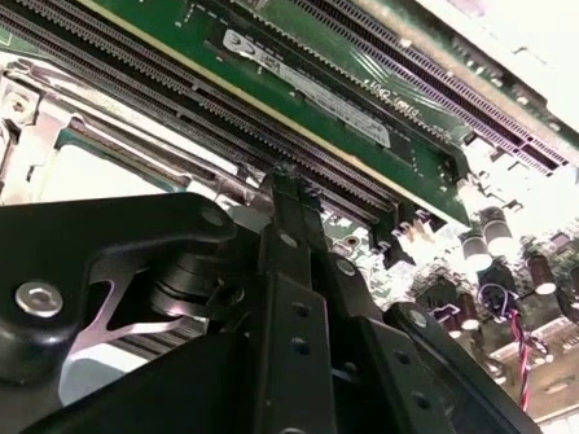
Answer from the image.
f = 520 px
**What is the depth value of pixel (391, 398)? Tell me briefly.**
Roughly 80 mm from the viewpoint.

**How far off is pixel (413, 105) from pixel (386, 191)? Tell me briefly.**
Roughly 26 mm in a straight line.

**how much deeper in the frame is pixel (297, 167) than pixel (434, 359)
Tell me briefly.**
Pixel (297, 167) is farther by 48 mm.

**Is pixel (450, 403) further away from the camera than pixel (386, 191)?**
No

**Estimate the distance between the camera and pixel (178, 184). Tell me briefly.**
161 mm, roughly.

**Find the distance between pixel (413, 105) and the camera. Tell me briefly.**
Approximately 144 mm.

